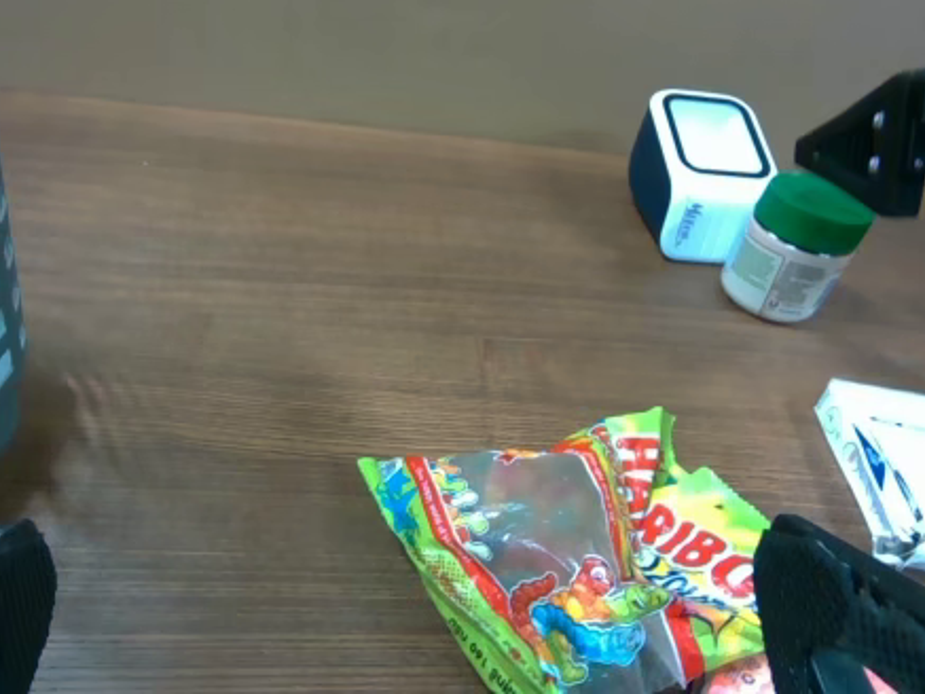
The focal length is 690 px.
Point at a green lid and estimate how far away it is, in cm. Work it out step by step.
Location: (809, 210)
Opposite edges: (767, 186), (858, 244)
Size in pixels = √((858 − 767)² + (244 − 186)²) = 108 px
True size ≈ 6.5 cm
Distance from the camera = focal length × true size ÷ size in pixels = 690 × 6.5 ÷ 108 = 41.5 cm
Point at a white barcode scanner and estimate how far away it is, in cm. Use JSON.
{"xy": [699, 168], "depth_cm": 49.0}
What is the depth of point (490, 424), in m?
0.367
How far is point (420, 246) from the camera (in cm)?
48.6
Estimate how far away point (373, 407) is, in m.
0.366
